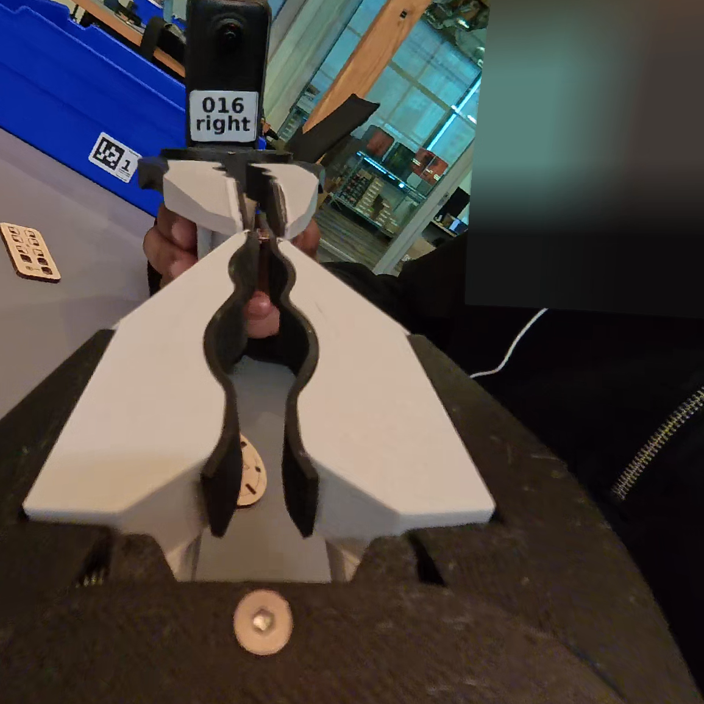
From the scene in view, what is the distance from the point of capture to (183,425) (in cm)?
7.5

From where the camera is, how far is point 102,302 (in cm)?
27.8

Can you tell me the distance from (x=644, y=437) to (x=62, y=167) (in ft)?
1.515

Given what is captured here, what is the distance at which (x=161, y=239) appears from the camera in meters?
0.239

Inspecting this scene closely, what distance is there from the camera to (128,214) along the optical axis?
0.404 meters

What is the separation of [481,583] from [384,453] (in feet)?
0.064

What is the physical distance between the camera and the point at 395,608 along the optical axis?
5.7 centimetres

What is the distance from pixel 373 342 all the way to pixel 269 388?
251 millimetres

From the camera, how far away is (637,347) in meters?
0.294

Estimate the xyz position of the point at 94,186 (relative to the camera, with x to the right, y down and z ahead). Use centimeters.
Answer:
(-23.8, -15.1, 40.1)

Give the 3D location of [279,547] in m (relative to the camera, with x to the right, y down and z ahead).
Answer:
(-0.036, 0.086, 0.234)

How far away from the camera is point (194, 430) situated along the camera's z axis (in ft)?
0.244

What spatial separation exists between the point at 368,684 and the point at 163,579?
0.024 m

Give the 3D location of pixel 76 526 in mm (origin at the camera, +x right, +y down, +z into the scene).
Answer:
(-36, 22, 61)

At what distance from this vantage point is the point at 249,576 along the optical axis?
210 millimetres

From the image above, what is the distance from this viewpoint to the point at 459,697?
5.2 cm

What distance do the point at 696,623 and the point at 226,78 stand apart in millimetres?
327
